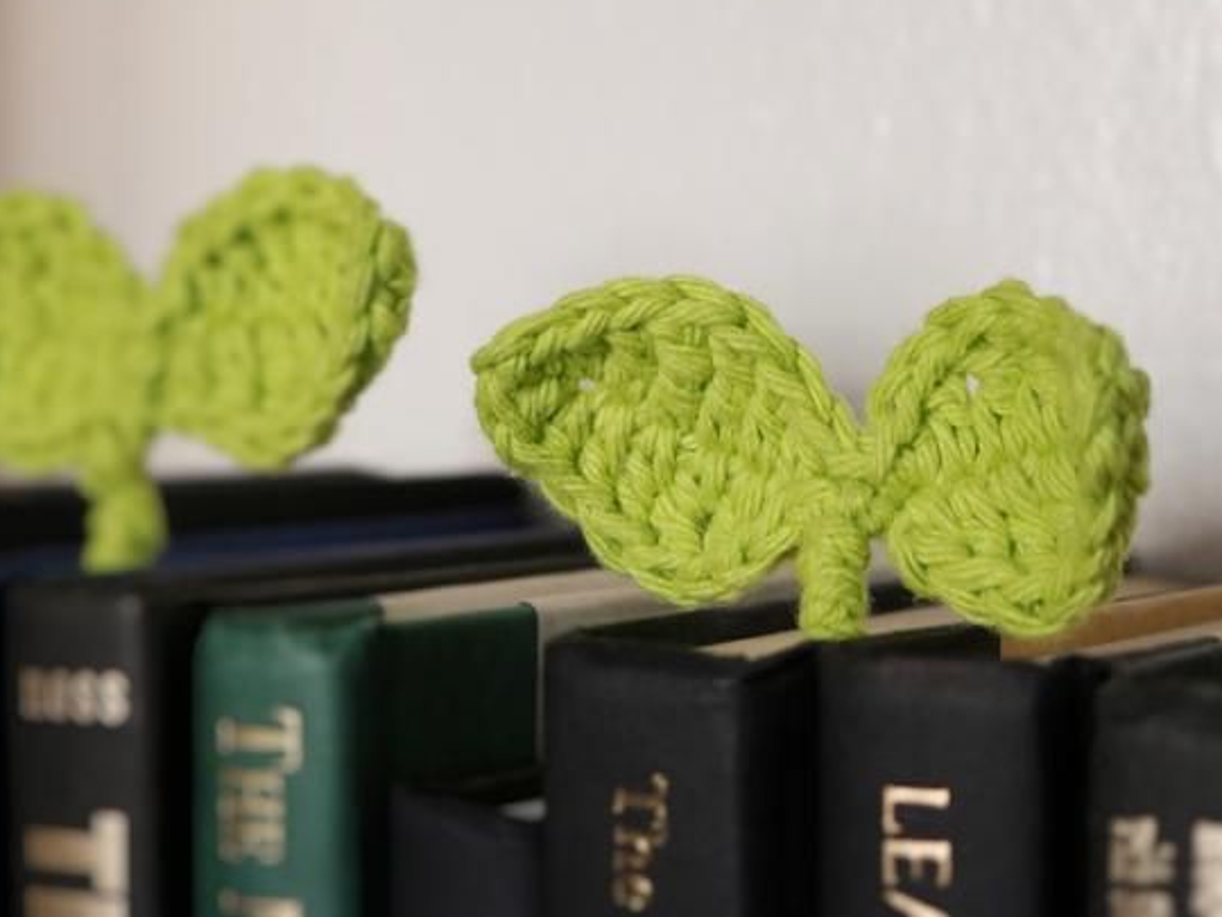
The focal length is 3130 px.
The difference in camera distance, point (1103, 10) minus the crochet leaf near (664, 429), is 100 mm.
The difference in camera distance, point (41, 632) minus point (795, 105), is -125 mm.
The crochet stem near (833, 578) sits 414 mm from the camera.
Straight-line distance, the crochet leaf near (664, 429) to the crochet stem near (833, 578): 31 mm.
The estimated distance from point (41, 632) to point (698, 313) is 103 mm.
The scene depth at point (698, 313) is 420 mm.
